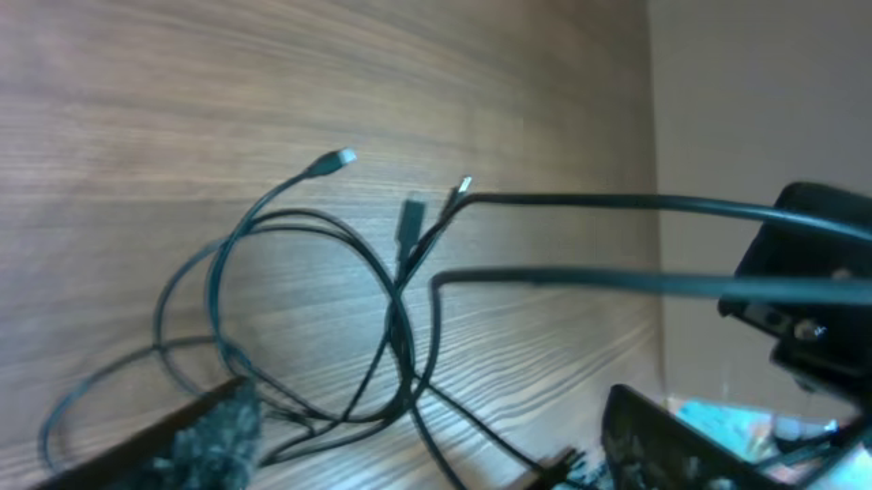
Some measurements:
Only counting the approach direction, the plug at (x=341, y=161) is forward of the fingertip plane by 272 mm.
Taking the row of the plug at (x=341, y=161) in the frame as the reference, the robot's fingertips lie below it.
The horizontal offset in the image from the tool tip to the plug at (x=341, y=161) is 75 mm left.
